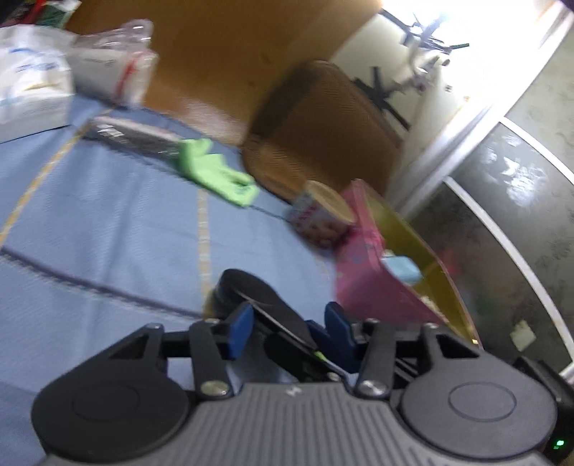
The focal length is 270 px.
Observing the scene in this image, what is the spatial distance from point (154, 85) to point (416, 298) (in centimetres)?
48.6

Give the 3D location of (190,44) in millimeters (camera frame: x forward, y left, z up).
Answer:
(320, 168, 327)

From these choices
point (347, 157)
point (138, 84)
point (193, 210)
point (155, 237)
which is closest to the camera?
point (155, 237)

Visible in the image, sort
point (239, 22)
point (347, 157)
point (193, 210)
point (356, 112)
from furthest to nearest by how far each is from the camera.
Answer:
1. point (347, 157)
2. point (356, 112)
3. point (239, 22)
4. point (193, 210)

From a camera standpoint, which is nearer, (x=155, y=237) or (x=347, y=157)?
(x=155, y=237)

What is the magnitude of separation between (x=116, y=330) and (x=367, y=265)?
23.6 centimetres

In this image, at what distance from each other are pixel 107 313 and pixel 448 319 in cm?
54.0

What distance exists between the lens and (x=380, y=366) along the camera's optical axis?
2.65 inches

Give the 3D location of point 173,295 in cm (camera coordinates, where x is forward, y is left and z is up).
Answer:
(15.7, 7.7, -3.2)

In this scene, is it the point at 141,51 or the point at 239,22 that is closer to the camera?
the point at 141,51

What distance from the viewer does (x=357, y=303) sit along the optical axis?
0.894 feet

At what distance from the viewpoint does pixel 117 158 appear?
0.661ft

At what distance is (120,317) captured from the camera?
0.121 meters

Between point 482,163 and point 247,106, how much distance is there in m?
0.613

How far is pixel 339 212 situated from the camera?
338 millimetres

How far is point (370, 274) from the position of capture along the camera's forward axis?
263mm

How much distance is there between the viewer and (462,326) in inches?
16.13

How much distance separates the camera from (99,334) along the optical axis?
0.345ft

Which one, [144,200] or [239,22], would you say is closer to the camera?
[144,200]

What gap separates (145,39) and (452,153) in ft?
2.516

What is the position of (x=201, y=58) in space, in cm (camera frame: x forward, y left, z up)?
(34.5, 15.4, 31.0)

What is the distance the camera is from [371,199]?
0.512 metres

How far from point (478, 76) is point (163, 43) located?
2.555 ft
